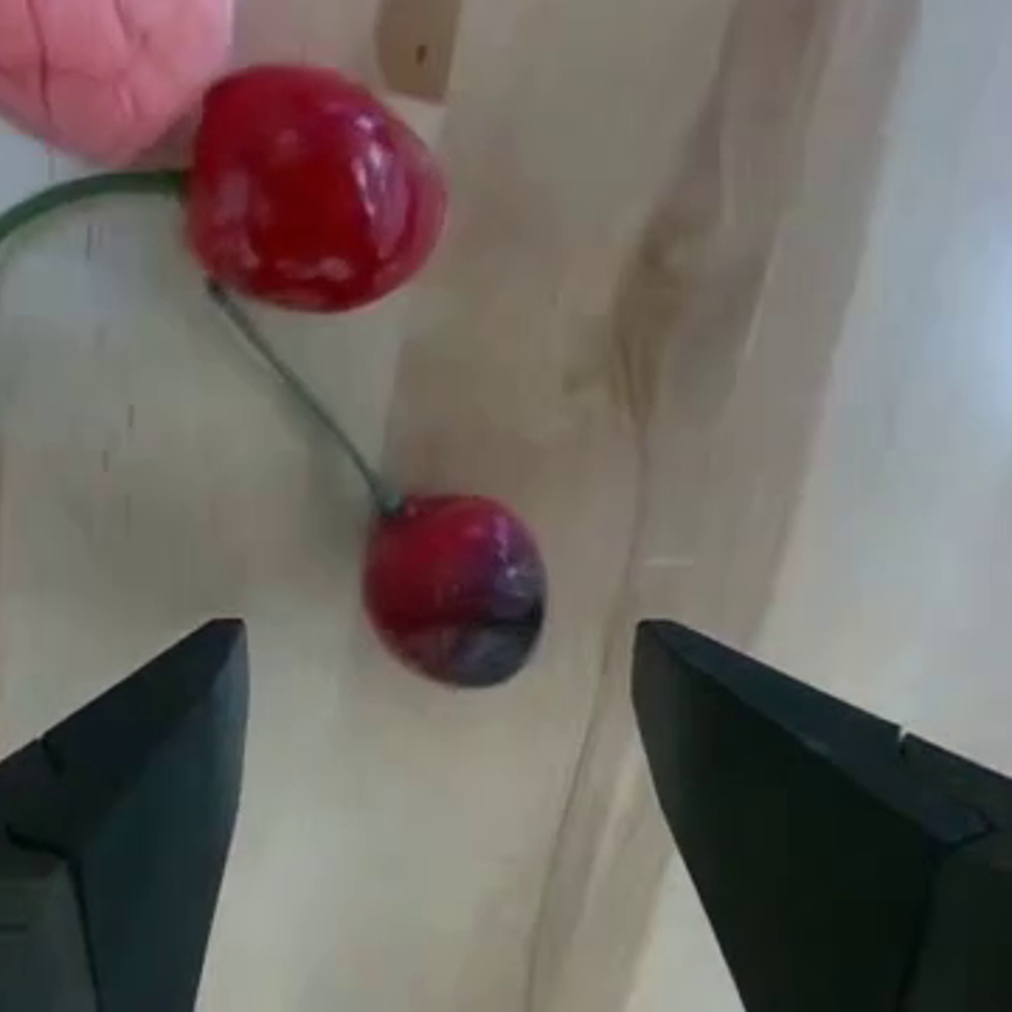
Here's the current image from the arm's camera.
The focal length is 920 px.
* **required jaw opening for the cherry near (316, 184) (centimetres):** 2.5
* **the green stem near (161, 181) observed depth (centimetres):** 9.9
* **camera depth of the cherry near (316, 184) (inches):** 3.3
